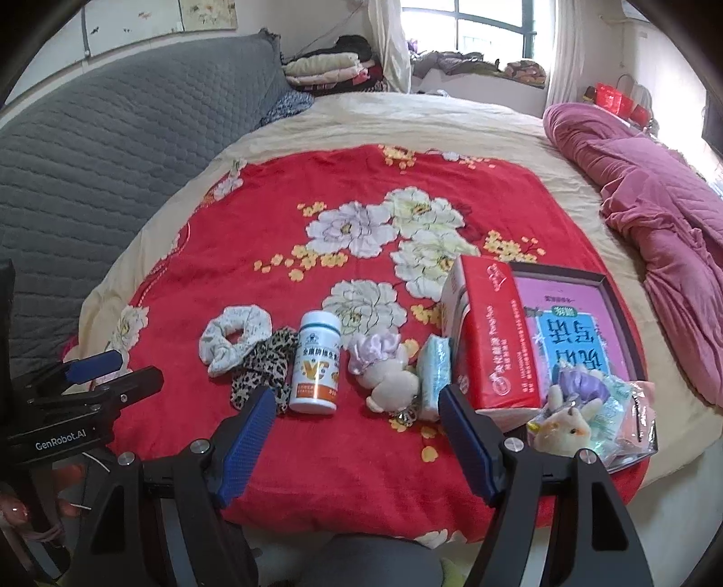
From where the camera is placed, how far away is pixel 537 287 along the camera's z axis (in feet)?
1.162

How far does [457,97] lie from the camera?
195.2cm

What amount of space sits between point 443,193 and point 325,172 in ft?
0.918

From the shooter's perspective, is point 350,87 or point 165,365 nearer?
point 165,365

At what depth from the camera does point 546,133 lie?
792 mm

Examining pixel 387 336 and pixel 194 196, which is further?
pixel 194 196

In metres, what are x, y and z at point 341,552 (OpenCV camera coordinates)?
(-0.017, 0.238, 0.204)

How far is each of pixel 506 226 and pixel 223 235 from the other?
54.7cm

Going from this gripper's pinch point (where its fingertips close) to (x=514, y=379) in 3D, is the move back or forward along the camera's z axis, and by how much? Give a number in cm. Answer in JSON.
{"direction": "forward", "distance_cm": 7.5}

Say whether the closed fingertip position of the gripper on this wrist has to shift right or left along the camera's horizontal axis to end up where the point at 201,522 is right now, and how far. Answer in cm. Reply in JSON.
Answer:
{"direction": "left", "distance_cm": 3.9}

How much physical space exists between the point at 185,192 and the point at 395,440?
867 mm

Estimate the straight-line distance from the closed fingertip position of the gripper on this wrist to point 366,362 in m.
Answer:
0.155

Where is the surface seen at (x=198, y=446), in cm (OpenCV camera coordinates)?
(-5.2, 4.3, 7.2)

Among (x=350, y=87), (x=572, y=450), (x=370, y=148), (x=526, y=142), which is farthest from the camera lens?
(x=350, y=87)

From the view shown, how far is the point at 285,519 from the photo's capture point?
21.9cm

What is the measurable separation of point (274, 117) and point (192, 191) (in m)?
0.748

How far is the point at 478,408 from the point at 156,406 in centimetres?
37.4

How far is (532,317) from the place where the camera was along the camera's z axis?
0.329m

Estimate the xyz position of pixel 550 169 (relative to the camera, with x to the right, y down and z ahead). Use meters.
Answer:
(0.615, -0.469, 0.638)

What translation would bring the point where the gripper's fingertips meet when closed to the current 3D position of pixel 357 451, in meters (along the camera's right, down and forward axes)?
(-0.003, 0.094, 0.116)

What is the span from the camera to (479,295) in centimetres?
25.7

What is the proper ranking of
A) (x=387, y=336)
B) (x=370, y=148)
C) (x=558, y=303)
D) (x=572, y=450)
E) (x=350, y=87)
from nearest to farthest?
(x=572, y=450) → (x=387, y=336) → (x=558, y=303) → (x=370, y=148) → (x=350, y=87)

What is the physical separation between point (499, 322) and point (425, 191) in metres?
0.388

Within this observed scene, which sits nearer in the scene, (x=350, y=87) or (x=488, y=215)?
(x=488, y=215)

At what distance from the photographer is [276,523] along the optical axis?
0.221 m

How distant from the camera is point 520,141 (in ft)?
2.578

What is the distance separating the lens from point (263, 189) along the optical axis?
0.582 metres
